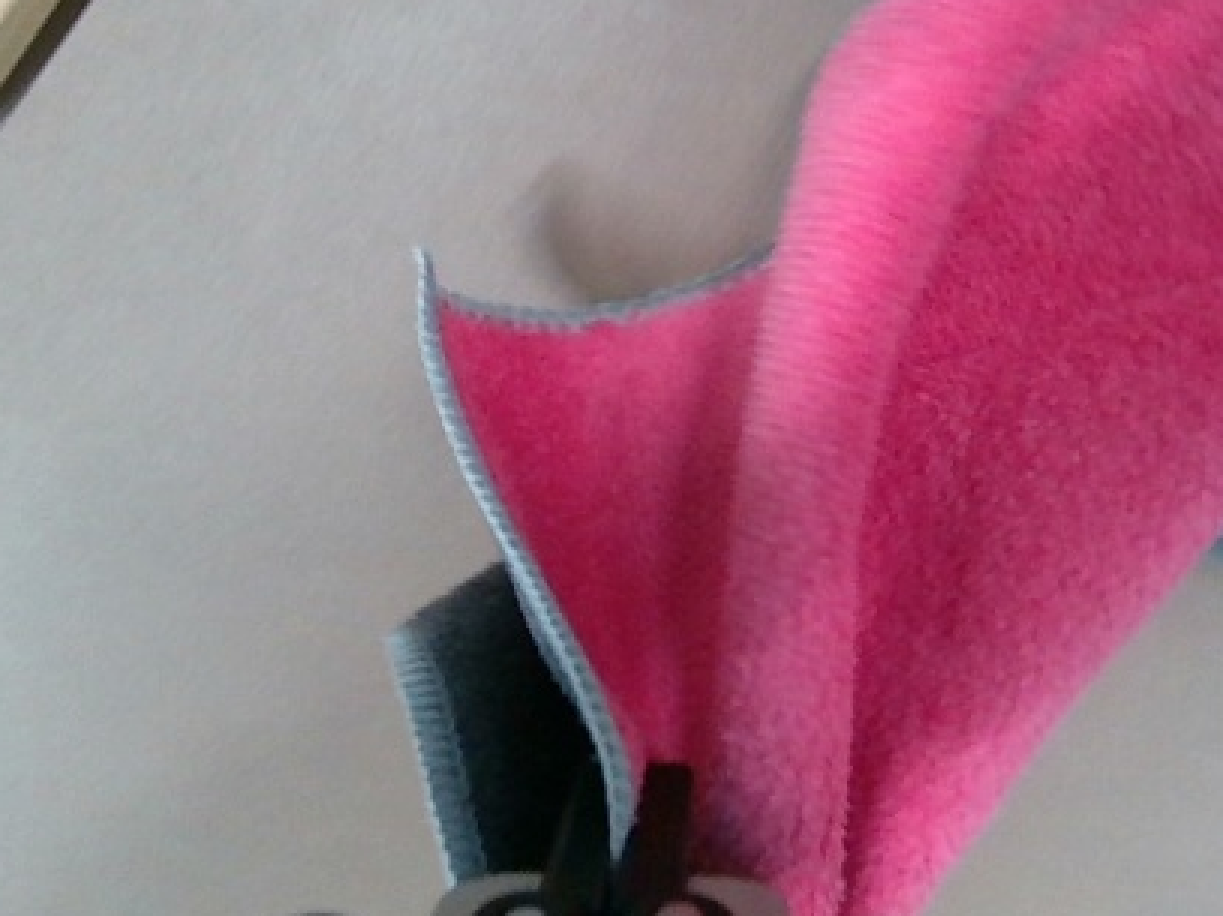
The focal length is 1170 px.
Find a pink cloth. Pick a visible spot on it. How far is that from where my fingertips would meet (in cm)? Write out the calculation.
Where the fingertips would meet: pixel (637, 833), depth ~ 16.4 cm
Pink cloth: pixel (1143, 226), depth ~ 17.1 cm
Forward = object depth - fingertip depth = 17.1 - 16.4 = 0.7 cm
Right of the fingertips ~ 7.4 cm
Down from the fingertips ~ -8.7 cm
Straight-line distance = sqrt(forward**2 + right**2 + down**2) = sqrt(0.7**2 + 7.4**2 + (-8.7)**2) = 11.4 cm
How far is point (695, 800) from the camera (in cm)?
14.6
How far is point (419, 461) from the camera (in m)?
0.216
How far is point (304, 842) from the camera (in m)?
0.268
